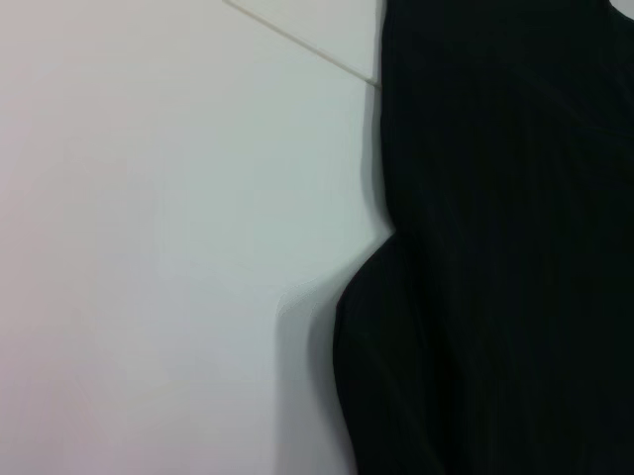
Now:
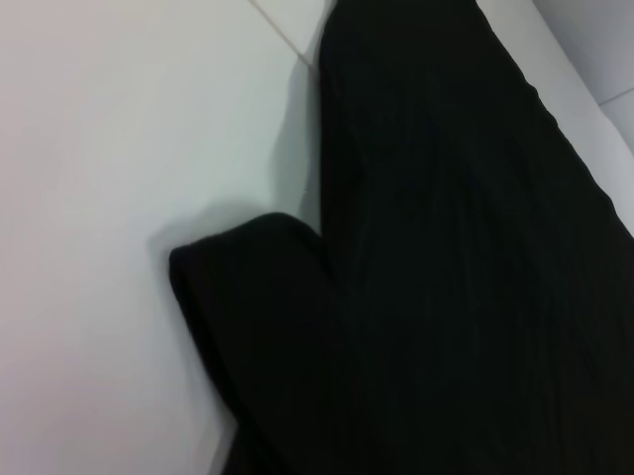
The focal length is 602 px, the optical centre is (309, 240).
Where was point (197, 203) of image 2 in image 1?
[319, 260]
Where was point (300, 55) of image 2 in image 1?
[368, 80]
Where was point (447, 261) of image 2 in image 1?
[555, 226]
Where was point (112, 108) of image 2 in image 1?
[233, 206]
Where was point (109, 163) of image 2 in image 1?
[244, 255]
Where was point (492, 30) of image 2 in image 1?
out of view
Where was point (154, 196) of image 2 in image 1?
[284, 268]
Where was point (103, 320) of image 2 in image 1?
[278, 387]
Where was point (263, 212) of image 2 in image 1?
[373, 245]
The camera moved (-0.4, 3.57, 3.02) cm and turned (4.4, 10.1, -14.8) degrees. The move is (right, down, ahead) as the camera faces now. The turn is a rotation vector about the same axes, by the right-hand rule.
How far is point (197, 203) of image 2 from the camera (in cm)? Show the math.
In image 1: (319, 260)
Lens distortion: small
Without the rotation = (319, 260) rotated by (-4.4, -10.1, 14.8) degrees = (201, 295)
Parallax in y = 295 − 203 = 92 px
Pixels from centre = 295 − 240 = 55 px
Depth = (focal length × move down − pixels from centre × move ahead) ÷ parallax = (602 × 3.57 − 55 × 3.02) ÷ 92 = (2149.14 − 166.1) ÷ 92 = 1983.04 ÷ 92 = 21.6 cm
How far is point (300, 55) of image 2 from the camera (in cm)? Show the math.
In image 1: (368, 80)
Lens distortion: small
Without the rotation = (368, 80) rotated by (-4.4, -10.1, 14.8) degrees = (295, 135)
Parallax in y = 135 − 55 = 80 px
Pixels from centre = 135 − 240 = -105 px
Depth = (focal length × move down − pixels from centre × move ahead) ÷ parallax = (602 × 3.57 − (-105) × 3.02) ÷ 80 = (2149.14 − (-317.1)) ÷ 80 = 2466.24 ÷ 80 = 30.8 cm
